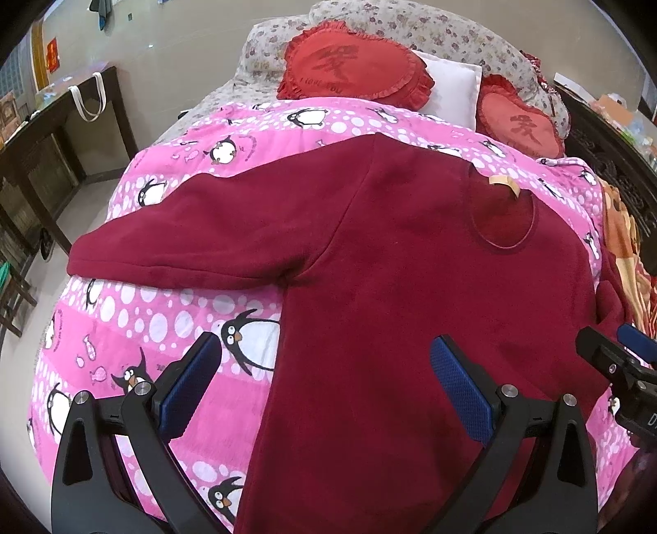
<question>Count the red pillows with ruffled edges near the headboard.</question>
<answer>Two pillows</answer>
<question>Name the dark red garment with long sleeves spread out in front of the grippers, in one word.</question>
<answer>Sweatshirt</answer>
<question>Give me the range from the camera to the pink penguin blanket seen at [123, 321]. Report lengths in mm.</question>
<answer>around 166 millimeters</answer>
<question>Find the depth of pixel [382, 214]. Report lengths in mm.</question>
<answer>around 209 millimeters</answer>
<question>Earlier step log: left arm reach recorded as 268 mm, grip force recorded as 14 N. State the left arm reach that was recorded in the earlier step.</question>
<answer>The left arm reach was recorded as 268 mm.</answer>
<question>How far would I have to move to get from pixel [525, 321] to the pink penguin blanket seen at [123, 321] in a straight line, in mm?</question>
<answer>around 372 millimeters</answer>
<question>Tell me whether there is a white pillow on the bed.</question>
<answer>Yes, there is a white pillow near the headboard.</answer>
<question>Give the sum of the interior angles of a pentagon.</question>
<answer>540 degrees</answer>
